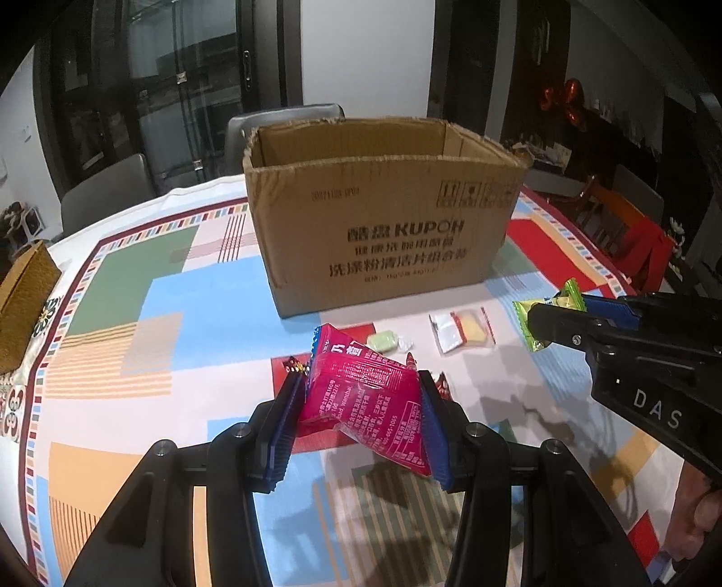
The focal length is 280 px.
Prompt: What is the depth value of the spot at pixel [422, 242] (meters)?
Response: Approximately 0.226 meters

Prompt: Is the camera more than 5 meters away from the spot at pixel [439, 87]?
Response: No

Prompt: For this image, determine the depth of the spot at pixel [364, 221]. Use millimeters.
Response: Approximately 196 millimeters

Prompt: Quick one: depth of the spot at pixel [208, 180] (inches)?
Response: Approximately 48.1 inches

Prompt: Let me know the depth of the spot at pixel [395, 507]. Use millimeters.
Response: Approximately 153 millimeters

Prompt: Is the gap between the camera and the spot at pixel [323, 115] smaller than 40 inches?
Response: Yes

